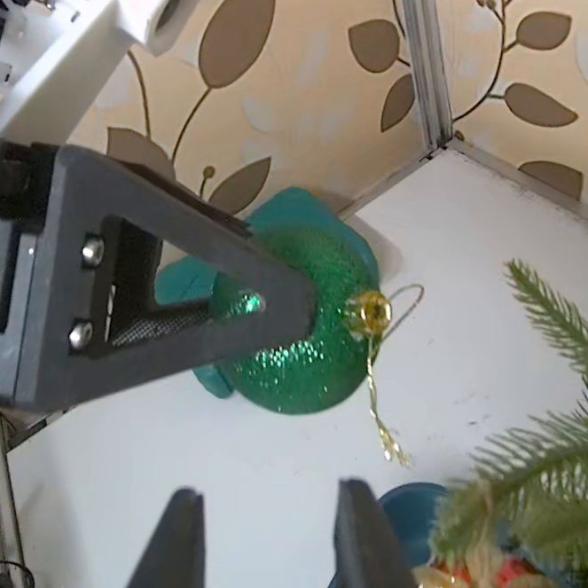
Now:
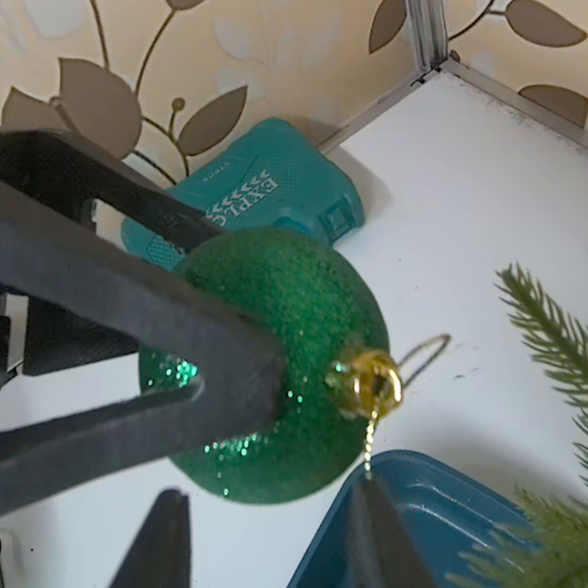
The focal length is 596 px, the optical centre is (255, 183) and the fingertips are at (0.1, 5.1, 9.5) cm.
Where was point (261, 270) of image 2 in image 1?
[298, 244]
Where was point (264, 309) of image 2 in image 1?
[302, 266]
